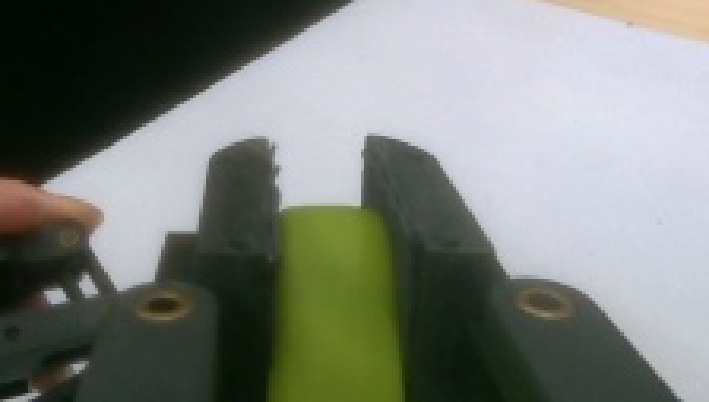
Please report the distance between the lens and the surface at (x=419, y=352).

3.3 inches.

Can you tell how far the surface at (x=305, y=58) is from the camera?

19.3 inches.

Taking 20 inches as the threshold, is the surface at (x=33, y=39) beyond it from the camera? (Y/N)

Y.

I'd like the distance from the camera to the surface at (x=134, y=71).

37.5 inches.

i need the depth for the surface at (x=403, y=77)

17.5 inches.

